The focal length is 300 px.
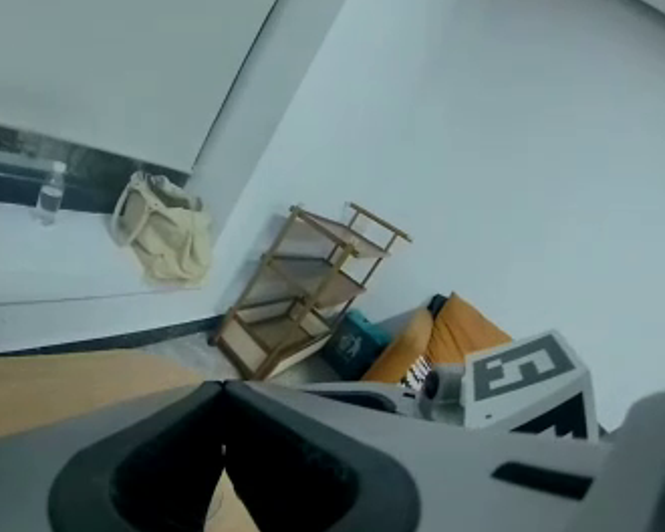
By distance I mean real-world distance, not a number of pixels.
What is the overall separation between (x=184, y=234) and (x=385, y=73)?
100.0 cm

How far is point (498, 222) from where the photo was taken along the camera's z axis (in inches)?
59.15

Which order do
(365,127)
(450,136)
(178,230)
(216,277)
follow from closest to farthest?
(178,230)
(216,277)
(365,127)
(450,136)

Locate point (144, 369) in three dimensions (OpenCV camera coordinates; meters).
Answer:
(-0.262, 0.161, 0.376)

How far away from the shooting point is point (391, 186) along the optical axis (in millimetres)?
1631

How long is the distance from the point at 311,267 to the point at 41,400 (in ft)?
3.68

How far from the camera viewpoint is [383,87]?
1172 mm

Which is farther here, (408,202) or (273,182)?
(408,202)

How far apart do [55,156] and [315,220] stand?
0.86 metres

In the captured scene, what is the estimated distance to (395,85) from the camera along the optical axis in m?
1.26

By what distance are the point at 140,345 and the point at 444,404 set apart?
975 mm

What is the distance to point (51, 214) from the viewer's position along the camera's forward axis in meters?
0.54

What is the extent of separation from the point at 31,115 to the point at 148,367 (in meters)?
0.57

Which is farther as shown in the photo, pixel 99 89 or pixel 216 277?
pixel 216 277

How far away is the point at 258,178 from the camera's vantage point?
33.76 inches

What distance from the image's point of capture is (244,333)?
1138 mm

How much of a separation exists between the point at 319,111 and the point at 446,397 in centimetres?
91.5

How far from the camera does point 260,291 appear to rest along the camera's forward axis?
1.21 m

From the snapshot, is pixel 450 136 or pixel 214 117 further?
pixel 450 136

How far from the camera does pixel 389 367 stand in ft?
3.58

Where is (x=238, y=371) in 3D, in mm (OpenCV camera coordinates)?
(-341, 419, 1123)

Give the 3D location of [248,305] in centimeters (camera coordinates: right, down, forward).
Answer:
(-32.6, 16.3, 119.5)

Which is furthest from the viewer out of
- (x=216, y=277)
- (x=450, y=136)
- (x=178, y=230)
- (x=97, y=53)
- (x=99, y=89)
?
(x=450, y=136)
